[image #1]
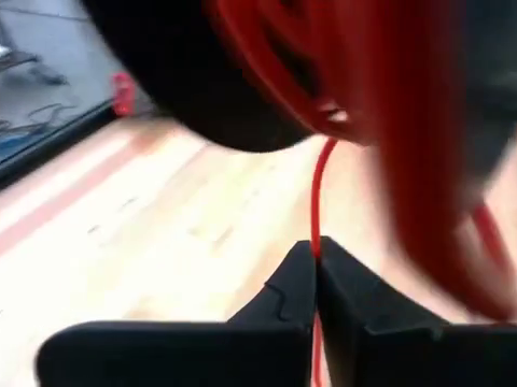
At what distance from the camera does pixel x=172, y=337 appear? 3.4cm
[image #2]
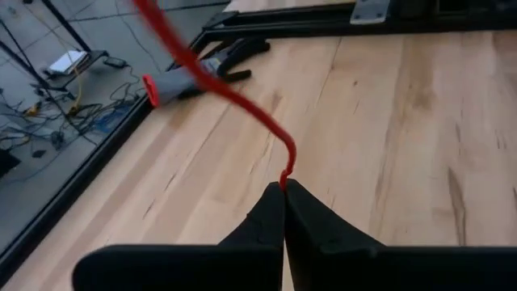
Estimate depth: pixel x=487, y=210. 21.2cm
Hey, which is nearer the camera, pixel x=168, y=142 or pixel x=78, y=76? pixel x=168, y=142
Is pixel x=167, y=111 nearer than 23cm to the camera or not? no
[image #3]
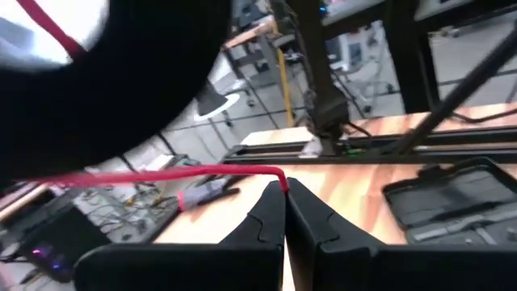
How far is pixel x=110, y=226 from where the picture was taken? 263.3cm
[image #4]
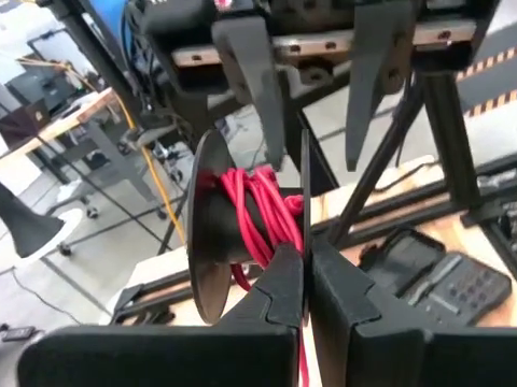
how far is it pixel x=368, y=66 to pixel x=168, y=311 67.3cm
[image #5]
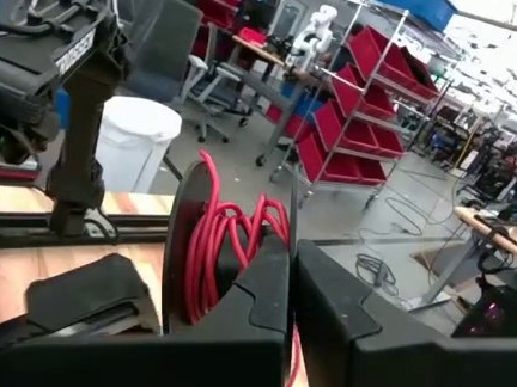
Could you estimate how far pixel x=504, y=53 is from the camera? 493.2cm
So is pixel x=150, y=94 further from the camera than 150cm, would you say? yes
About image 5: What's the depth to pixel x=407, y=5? 293.3cm
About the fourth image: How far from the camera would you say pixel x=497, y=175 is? 55.9cm
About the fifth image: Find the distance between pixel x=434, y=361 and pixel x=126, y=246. 77.1cm
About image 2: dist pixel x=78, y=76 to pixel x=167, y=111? 263.0cm
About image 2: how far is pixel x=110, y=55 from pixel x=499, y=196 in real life 319.2cm
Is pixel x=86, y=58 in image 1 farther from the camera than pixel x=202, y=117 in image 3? yes
